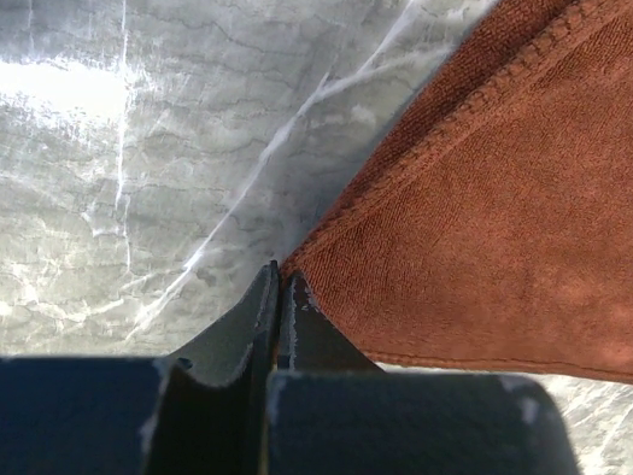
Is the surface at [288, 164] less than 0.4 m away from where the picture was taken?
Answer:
yes
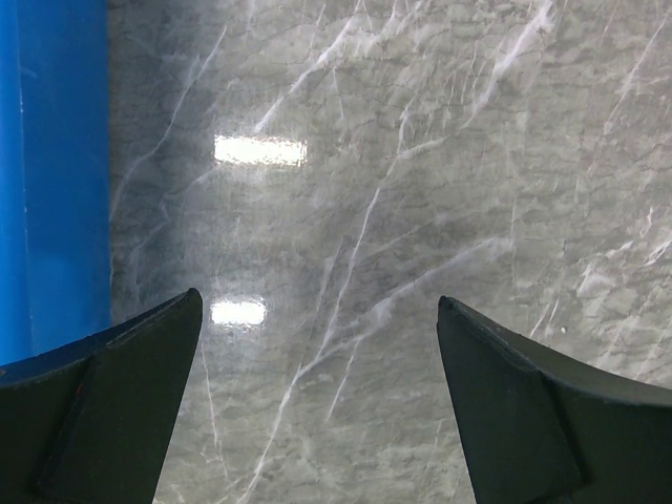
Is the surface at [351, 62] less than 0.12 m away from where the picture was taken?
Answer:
no
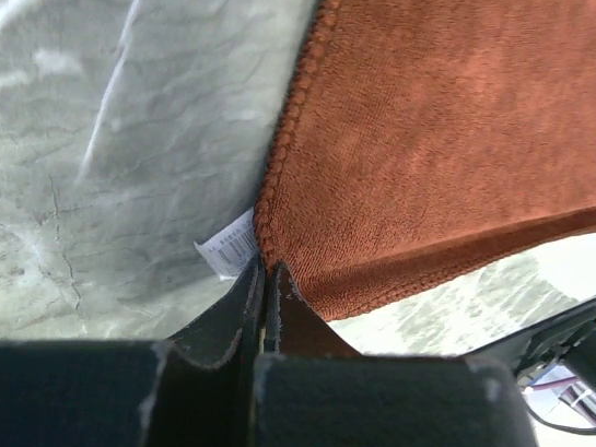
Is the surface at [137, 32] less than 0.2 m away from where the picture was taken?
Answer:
yes
